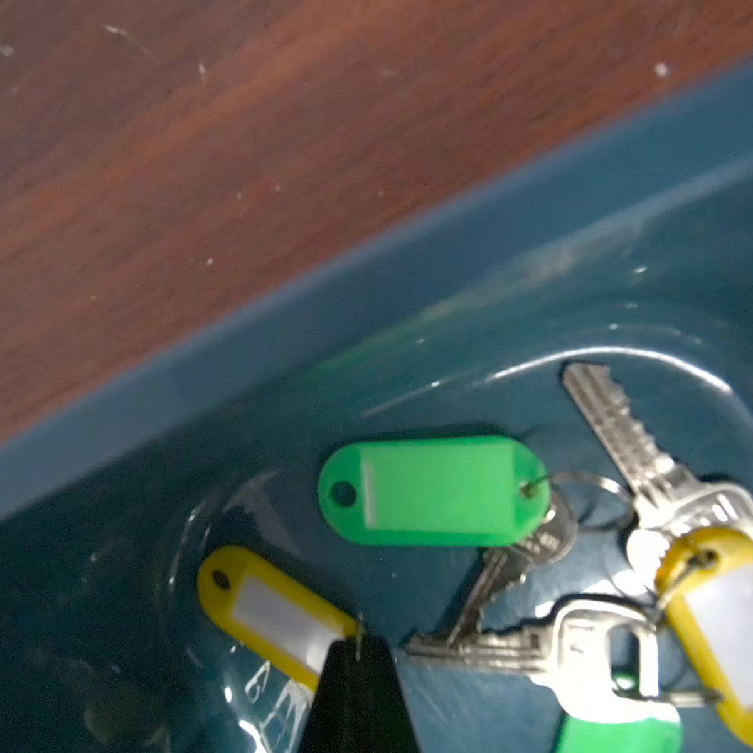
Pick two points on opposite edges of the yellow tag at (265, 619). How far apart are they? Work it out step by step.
Physical span ≈ 1.8 cm
Edges: (247, 647), (293, 579)
Apparent span = √((293 - 247)² + (647 - 579)²) = 82 px
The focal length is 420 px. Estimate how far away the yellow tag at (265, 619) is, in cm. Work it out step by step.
Distance from the camera = focal length · physical span / apparent span = 420 · 1.8 / 82 = 9.2 cm
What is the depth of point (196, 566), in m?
0.100
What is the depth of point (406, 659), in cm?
9.8
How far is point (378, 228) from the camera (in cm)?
8.7
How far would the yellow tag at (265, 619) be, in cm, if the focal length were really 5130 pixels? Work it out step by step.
Distance from the camera = focal length · physical span / apparent span = 5130 · 1.8 / 82 = 112.6 cm
